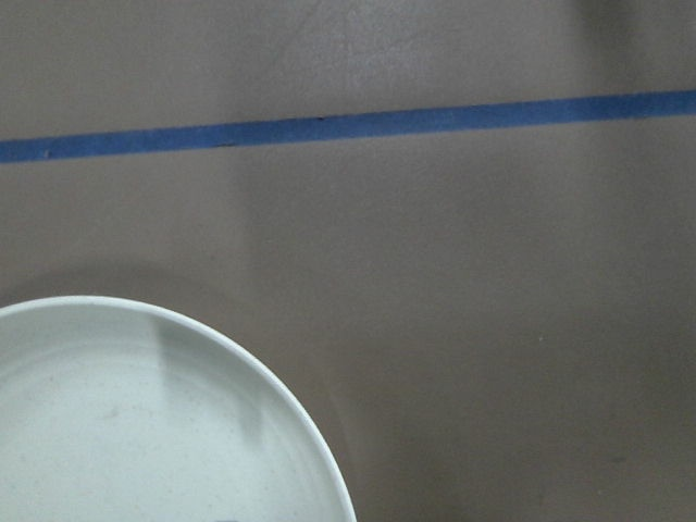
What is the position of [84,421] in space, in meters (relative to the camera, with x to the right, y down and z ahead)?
(-0.108, 0.066, 0.204)

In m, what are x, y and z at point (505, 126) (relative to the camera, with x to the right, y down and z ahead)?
(0.063, -0.054, 0.205)

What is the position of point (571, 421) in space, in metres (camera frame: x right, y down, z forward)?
(0.087, 0.064, 0.197)

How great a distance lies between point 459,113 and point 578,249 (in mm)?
73

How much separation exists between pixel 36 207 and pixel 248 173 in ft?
0.300

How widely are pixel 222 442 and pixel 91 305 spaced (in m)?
0.073

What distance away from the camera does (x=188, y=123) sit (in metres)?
0.211

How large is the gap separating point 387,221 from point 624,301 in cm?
9.9

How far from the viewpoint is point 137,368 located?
0.665 ft

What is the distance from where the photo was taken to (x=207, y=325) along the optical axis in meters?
0.206

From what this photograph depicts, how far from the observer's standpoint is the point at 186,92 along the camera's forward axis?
0.695 feet

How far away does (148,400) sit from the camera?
0.666 feet

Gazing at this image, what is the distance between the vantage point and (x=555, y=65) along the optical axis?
20.5 cm

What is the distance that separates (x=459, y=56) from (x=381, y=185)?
0.062 metres

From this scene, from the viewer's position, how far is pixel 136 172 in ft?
0.692

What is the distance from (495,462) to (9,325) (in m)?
0.195

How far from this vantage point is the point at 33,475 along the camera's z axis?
0.668ft

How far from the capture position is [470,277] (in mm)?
202
